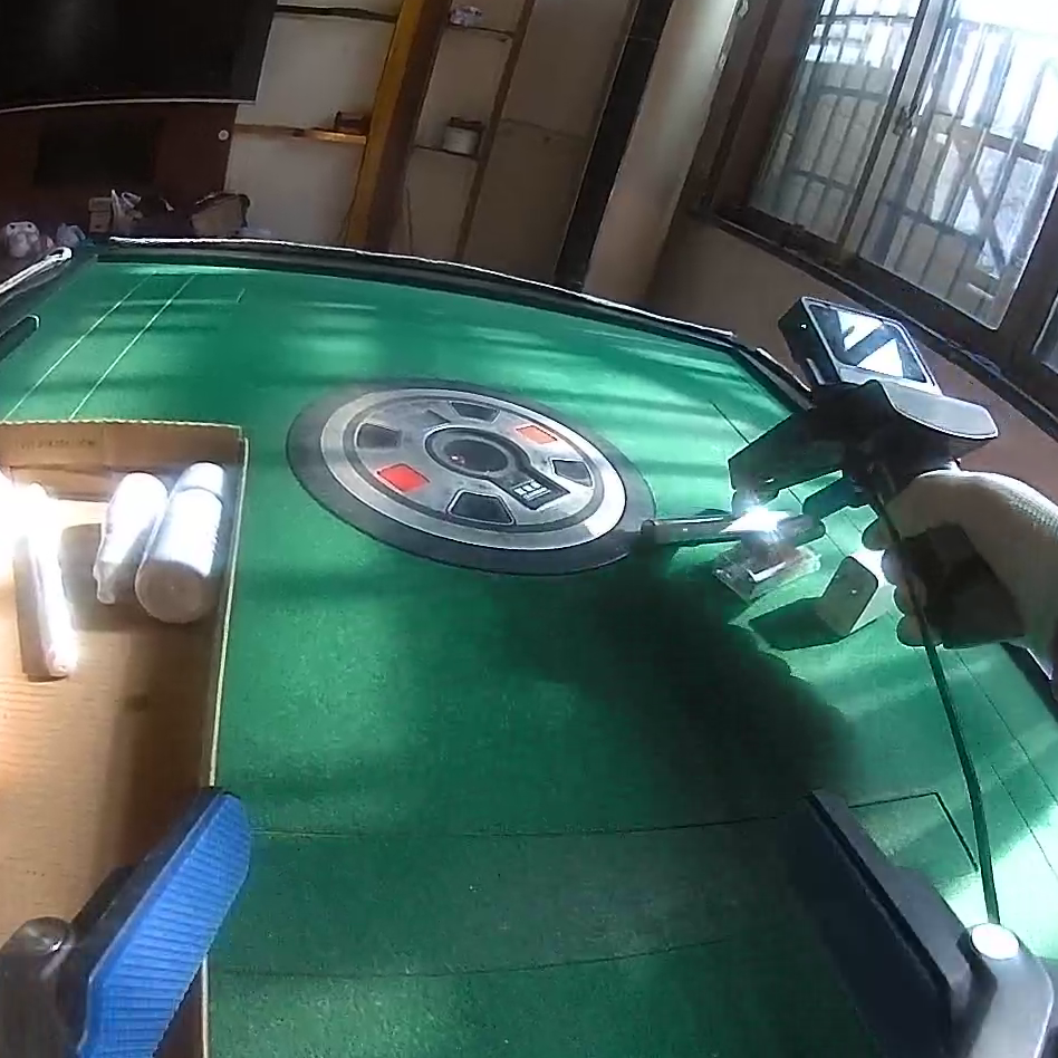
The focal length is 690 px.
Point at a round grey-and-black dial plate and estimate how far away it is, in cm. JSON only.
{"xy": [465, 477], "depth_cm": 39.7}
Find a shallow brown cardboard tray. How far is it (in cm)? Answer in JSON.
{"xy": [143, 710], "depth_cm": 21.4}
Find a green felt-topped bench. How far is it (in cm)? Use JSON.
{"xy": [481, 722], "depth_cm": 26.0}
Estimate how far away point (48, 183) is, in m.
1.736
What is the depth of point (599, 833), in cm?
23.4
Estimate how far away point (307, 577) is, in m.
0.298
